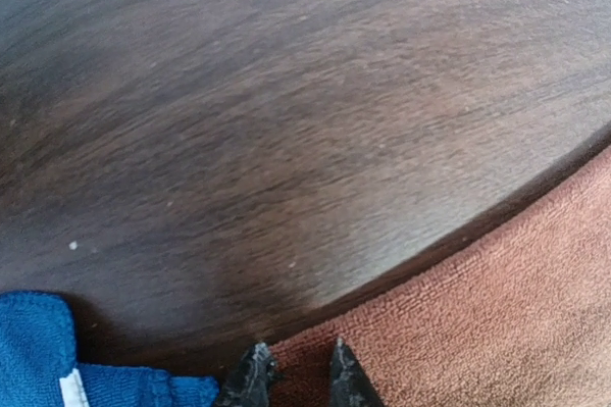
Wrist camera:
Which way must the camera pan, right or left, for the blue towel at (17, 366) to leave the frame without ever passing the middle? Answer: right
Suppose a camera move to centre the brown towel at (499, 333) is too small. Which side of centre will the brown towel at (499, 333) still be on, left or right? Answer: right
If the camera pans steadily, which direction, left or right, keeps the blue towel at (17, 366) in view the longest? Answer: left
